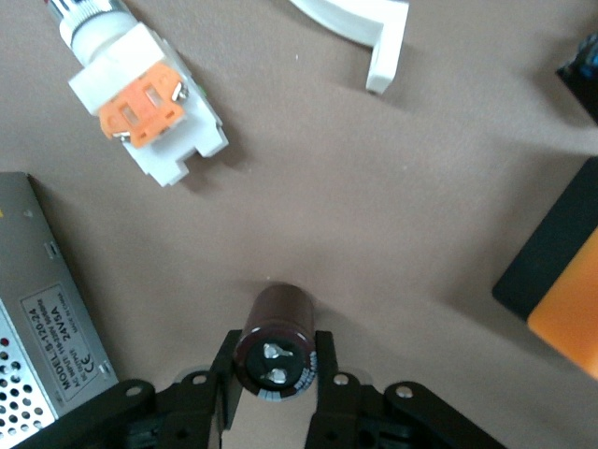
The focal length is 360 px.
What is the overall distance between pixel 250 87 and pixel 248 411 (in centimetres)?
15.6

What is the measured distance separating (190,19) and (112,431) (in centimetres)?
15.4

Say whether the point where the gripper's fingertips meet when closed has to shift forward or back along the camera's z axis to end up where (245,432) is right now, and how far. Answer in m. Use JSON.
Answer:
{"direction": "forward", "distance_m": 0.021}

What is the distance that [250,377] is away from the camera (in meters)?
0.131

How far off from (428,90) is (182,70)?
100 millimetres

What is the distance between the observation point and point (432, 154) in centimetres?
15.7

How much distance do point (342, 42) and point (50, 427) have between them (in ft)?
0.537

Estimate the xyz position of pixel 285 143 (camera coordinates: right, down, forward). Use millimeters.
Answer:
(-7, -37, 159)

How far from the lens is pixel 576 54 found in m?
0.144

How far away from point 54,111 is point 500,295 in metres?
0.216

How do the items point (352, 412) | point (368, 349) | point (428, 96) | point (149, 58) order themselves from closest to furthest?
point (352, 412), point (149, 58), point (428, 96), point (368, 349)

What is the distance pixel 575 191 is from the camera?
0.151 metres

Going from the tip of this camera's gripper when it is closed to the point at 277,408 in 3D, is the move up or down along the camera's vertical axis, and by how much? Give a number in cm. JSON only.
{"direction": "down", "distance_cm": 2.8}

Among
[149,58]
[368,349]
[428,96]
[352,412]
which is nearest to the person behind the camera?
[352,412]

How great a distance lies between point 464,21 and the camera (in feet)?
0.481

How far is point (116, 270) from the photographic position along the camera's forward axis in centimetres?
17.3

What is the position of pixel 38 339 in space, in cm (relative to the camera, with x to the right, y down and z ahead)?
(-10.7, 4.5, 14.6)

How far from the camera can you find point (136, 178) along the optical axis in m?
0.165

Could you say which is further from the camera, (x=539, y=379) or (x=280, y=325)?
(x=539, y=379)

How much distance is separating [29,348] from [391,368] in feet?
0.512

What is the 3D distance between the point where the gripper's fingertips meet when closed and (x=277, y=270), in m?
0.043

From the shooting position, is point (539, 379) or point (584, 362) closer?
point (584, 362)

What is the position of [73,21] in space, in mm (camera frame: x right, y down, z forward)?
(-82, -74, 128)

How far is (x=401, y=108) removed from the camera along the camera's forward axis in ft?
0.505

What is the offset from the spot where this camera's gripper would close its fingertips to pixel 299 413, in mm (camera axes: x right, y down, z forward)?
(9, 31, 18)

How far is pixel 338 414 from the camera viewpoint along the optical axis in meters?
0.094
